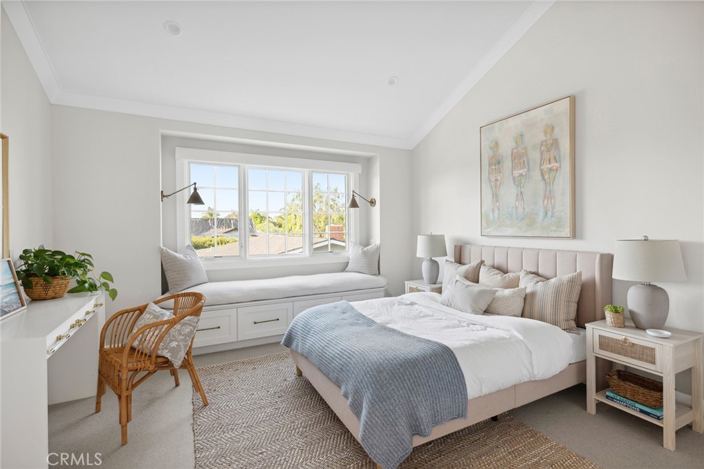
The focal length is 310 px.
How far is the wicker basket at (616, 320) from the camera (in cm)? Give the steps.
Edge pixels: (605, 319), (624, 319)
Actual size ≈ 13.6 cm
Apparent size = 624 - 605 = 19 px
Depth = focal length * actual size / apparent size = 310 * 13.6 / 19 = 221.9 cm
